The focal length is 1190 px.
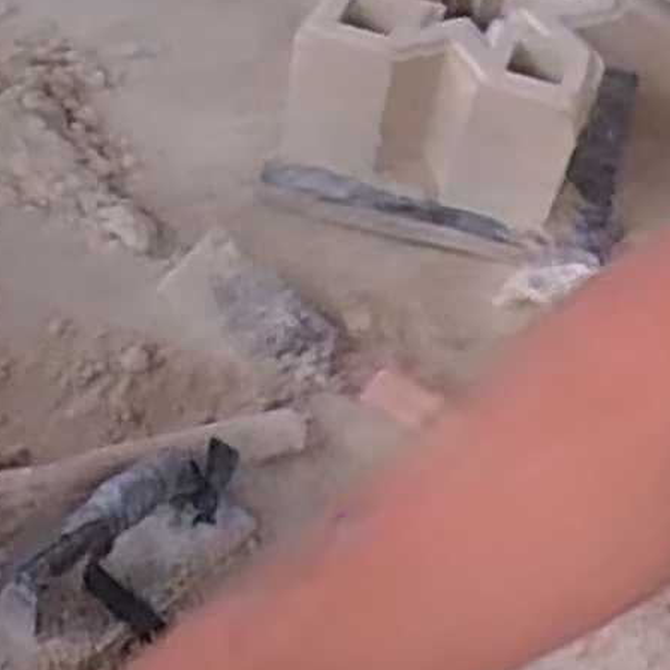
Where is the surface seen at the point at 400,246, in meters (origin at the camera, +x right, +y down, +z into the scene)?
(0.045, -0.062, 0.867)

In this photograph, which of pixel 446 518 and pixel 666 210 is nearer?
pixel 446 518

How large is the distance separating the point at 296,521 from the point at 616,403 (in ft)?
1.379

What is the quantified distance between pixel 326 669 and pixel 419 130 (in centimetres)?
65.2

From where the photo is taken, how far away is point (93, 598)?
603 millimetres

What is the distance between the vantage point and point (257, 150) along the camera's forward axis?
0.936m

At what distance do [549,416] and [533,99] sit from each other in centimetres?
54.9

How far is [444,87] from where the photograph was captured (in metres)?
0.850

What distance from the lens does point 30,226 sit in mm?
816

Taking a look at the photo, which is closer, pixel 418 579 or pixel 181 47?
pixel 418 579

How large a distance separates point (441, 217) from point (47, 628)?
438mm

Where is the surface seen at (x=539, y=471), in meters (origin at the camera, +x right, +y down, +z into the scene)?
(0.048, 0.033, 0.289)

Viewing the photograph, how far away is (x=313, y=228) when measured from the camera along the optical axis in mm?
869

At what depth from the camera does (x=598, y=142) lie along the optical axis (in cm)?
101.6

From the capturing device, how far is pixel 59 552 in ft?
1.868

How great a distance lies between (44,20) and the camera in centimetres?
96.6

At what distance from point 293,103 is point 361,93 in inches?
1.87

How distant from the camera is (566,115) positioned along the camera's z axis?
2.653 ft

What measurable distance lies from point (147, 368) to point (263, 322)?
80 mm

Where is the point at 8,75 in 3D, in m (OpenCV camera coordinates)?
(-0.253, -0.199, 0.927)
